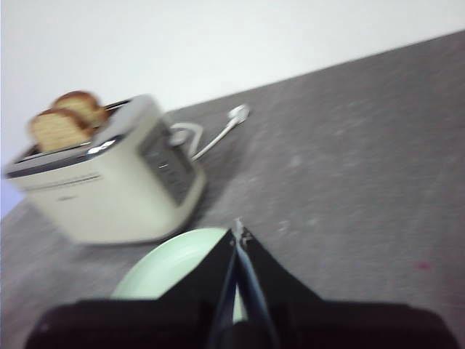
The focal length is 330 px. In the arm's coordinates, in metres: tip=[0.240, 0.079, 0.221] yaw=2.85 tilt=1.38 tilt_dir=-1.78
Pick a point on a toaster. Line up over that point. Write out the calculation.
Toaster: pixel (108, 190)
Spot straight below the gripper: below the image
Gap right in the image ≈ -0.208 m
Gap up in the image ≈ 0.240 m
Image right, in the arm's axes = (cos(yaw), sin(yaw)) = (cos(2.85), sin(2.85)) = (-0.958, 0.287)
Image up, in the arm's axes = (-sin(yaw), cos(yaw)) = (-0.287, -0.958)
Move = gap right × image right + gap up × image up = -0.208 × (-0.958, 0.287) + 0.240 × (-0.287, -0.958) = (0.130, -0.290) m
Goal = tip + move = (0.240, 0.079) + (0.130, -0.290) = (0.370, -0.211) m
Distance to move = √(0.130² + (-0.290)²) = 0.318 m
Lined up to begin with (within 0.02 m)? 0.318 ≥ 0.02, so no
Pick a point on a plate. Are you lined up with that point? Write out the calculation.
Plate: pixel (171, 270)
Spot straight below the gripper: below the image
Gap right in the image ≈ -0.168 m
Gap up in the image ≈ 0.192 m
Image right, in the arm's axes = (cos(yaw), sin(yaw)) = (cos(2.85), sin(2.85)) = (-0.958, 0.287)
Image up, in the arm's axes = (-sin(yaw), cos(yaw)) = (-0.287, -0.958)
Move = gap right × image right + gap up × image up = -0.168 × (-0.958, 0.287) + 0.192 × (-0.287, -0.958) = (0.106, -0.232) m
Goal = tip + move = (0.240, 0.079) + (0.106, -0.232) = (0.346, -0.153) m
Distance to move = √(0.106² + (-0.232)²) = 0.255 m
Lined up (within 0.02 m)? 0.255 ≥ 0.02, so no
